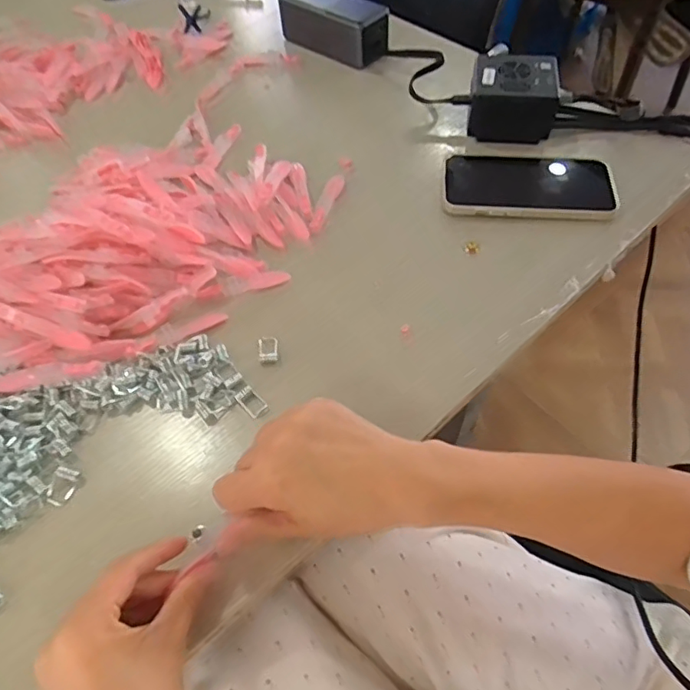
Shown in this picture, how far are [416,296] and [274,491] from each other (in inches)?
8.39

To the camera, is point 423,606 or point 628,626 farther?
point 628,626

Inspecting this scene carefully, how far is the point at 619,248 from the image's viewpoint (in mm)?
446

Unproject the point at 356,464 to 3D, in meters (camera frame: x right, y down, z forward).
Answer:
(0.006, 0.066, 0.302)

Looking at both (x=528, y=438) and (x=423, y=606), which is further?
(x=528, y=438)

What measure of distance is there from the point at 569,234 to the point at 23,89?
582mm

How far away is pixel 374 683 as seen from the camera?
1.227 ft

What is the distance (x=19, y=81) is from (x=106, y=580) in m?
0.579

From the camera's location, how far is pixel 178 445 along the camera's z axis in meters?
0.377

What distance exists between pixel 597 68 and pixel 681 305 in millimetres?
892

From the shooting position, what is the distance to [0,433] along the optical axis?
36.7cm

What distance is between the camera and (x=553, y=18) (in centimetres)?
158.9

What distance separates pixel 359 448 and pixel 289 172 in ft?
0.995

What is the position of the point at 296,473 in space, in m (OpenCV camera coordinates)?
(-0.027, 0.070, 0.301)

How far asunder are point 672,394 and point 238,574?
119.6 centimetres

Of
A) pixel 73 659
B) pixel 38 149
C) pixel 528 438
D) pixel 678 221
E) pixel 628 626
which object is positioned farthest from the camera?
pixel 678 221

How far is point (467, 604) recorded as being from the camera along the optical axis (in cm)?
36.7

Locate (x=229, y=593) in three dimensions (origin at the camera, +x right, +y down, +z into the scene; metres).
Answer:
(-0.066, 0.143, 0.316)

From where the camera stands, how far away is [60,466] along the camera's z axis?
14.22 inches

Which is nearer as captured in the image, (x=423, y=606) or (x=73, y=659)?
(x=73, y=659)

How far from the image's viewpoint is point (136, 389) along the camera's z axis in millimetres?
388

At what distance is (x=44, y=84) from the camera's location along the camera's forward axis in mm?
600

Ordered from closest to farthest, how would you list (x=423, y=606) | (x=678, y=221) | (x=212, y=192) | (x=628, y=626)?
(x=423, y=606) < (x=628, y=626) < (x=212, y=192) < (x=678, y=221)
